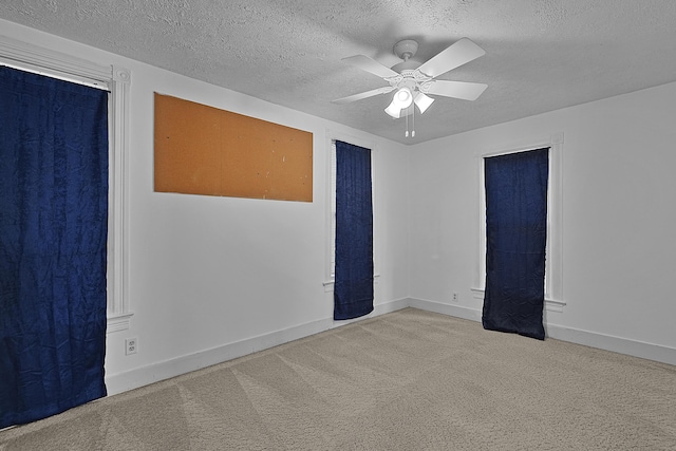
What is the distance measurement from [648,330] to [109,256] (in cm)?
481

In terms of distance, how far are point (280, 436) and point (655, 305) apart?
11.8 ft

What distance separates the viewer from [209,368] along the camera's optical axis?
10.2 ft

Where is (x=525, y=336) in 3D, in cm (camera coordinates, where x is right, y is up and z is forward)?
(216, -128, 399)

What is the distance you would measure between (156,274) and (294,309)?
1525 millimetres

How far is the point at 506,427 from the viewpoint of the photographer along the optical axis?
2.22 m

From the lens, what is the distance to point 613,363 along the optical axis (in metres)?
3.19

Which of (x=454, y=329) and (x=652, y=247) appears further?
(x=454, y=329)

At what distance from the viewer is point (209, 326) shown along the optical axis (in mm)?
3154

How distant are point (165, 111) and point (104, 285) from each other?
1.47 m

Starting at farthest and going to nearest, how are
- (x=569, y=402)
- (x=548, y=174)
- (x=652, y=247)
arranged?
(x=548, y=174) → (x=652, y=247) → (x=569, y=402)

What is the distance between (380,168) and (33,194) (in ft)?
12.5

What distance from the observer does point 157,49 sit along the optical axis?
257 cm

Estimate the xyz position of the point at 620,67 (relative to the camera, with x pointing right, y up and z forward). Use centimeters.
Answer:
(232, 130, 285)

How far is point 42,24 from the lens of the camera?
2264 mm

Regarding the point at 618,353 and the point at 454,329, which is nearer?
the point at 618,353

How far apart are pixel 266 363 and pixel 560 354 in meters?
2.87

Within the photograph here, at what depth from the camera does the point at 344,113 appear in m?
3.99

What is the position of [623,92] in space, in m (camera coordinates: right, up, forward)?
(2.80, 1.31, 3.40)

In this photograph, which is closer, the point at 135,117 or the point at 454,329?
the point at 135,117

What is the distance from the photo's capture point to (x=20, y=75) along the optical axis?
2256mm

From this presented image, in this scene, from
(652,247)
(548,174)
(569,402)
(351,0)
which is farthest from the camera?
(548,174)

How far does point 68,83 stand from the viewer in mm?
2439
